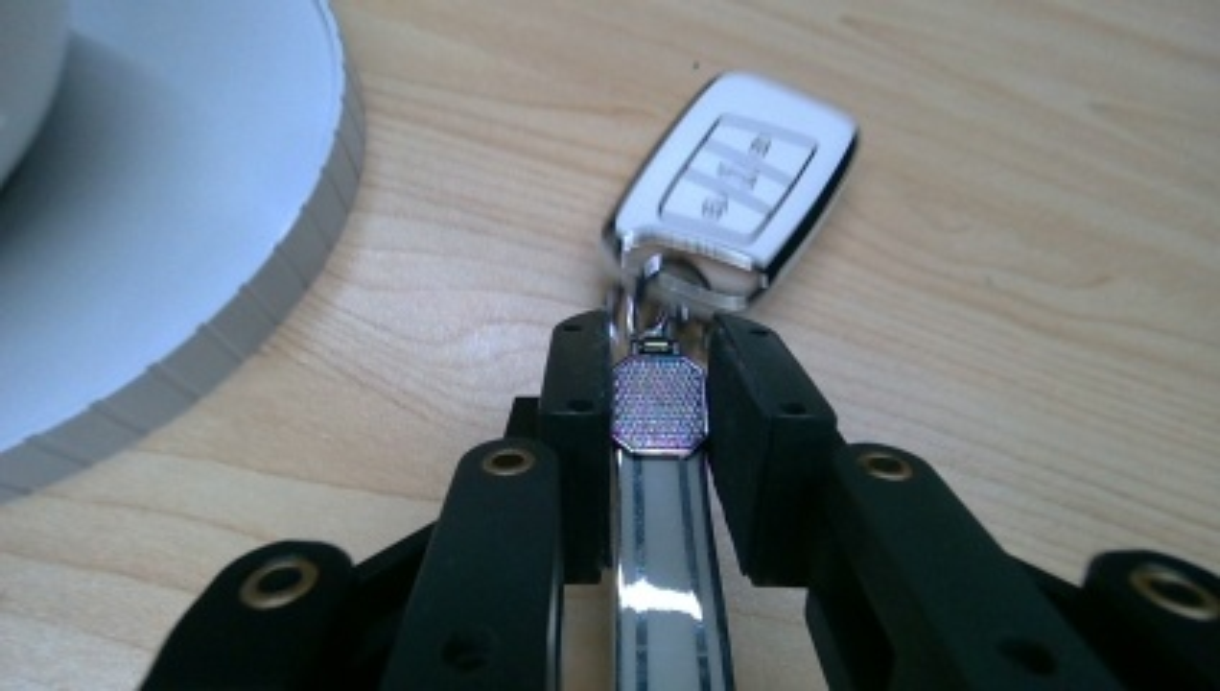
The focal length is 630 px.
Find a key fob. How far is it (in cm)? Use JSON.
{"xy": [726, 202], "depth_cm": 12.8}
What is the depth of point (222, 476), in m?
0.116
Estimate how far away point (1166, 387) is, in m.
0.143
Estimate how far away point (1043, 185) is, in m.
0.166
